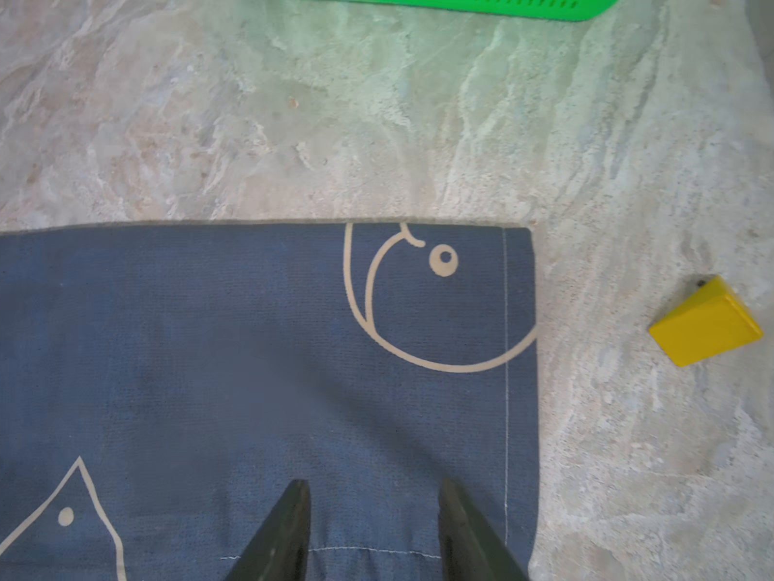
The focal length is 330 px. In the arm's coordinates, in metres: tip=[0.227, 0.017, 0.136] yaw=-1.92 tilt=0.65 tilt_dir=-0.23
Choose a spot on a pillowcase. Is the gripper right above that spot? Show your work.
Pillowcase: pixel (225, 352)
Spot straight below the gripper: (394, 417)
Gap right in the picture ≈ -0.121 m
Gap up in the picture ≈ 0.039 m
Picture right, in the arm's axes = (cos(yaw), sin(yaw)) = (cos(-1.92), sin(-1.92)) = (-0.342, -0.940)
Picture up, in the arm's axes = (-sin(yaw), cos(yaw)) = (0.940, -0.342)
Move = gap right × picture right + gap up × picture up = -0.121 × (-0.342, -0.940) + 0.039 × (0.940, -0.342) = (0.078, 0.100) m
Target = tip + move = (0.227, 0.017) + (0.078, 0.100) = (0.305, 0.117) m
Distance to move = √(0.078² + 0.100²) = 0.127 m
Lined up (within 0.02 m)? 0.127 ≥ 0.02, so no
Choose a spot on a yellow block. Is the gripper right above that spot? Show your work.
Yellow block: pixel (705, 321)
Spot straight below the gripper: (394, 417)
Gap right in the picture ≈ 0.187 m
Gap up in the picture ≈ 0.059 m
Picture right, in the arm's axes = (cos(yaw), sin(yaw)) = (cos(-1.92), sin(-1.92)) = (-0.342, -0.940)
Picture up, in the arm's axes = (-sin(yaw), cos(yaw)) = (0.940, -0.342)
Move = gap right × picture right + gap up × picture up = 0.187 × (-0.342, -0.940) + 0.059 × (0.940, -0.342) = (-0.008, -0.196) m
Target = tip + move = (0.227, 0.017) + (-0.008, -0.196) = (0.219, -0.179) m
Distance to move = √((-0.008)² + (-0.196)²) = 0.196 m
Lined up (within 0.02 m)? 0.196 ≥ 0.02, so no
